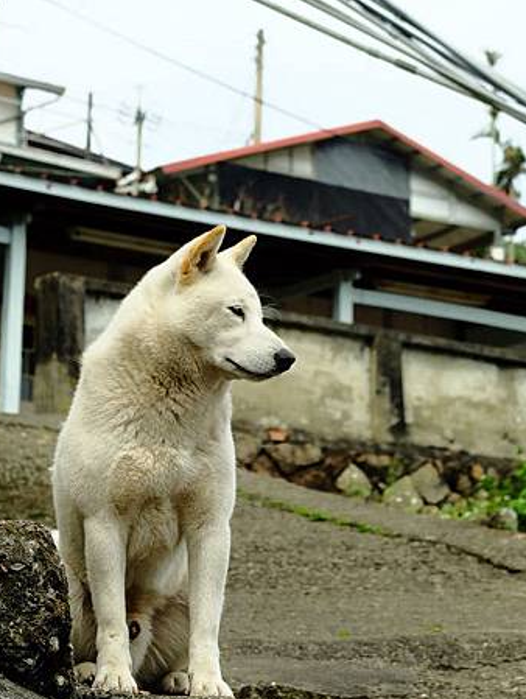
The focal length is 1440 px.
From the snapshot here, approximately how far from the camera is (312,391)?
1255 cm

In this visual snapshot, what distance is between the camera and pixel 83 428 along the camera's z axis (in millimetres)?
4416

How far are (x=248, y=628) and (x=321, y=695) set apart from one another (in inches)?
64.9

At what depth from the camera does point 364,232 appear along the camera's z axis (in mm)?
17115

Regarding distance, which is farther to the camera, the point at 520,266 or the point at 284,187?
the point at 284,187

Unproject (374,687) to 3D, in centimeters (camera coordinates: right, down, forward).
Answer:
(46, 140, 603)

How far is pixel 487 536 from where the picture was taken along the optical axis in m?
10.6

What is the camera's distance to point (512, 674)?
6391 millimetres

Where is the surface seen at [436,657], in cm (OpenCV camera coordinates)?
(80, 142, 671)

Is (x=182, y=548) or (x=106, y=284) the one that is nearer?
(x=182, y=548)

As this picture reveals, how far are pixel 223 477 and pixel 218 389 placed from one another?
28 cm

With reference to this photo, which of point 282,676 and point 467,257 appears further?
point 467,257

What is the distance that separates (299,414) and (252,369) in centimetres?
815

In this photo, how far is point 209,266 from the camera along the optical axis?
451cm

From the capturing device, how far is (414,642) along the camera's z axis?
273 inches

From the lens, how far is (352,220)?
1763cm

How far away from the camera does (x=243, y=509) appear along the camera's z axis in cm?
1022

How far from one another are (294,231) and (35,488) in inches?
214

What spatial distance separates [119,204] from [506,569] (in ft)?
18.7

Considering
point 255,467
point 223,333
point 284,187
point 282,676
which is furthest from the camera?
point 284,187

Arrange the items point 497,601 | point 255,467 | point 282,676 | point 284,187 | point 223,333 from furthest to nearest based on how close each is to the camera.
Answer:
point 284,187
point 255,467
point 497,601
point 282,676
point 223,333

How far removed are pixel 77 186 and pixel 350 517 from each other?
4.42 m

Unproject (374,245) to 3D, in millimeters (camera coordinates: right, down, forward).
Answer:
(1149, -1076, 14872)
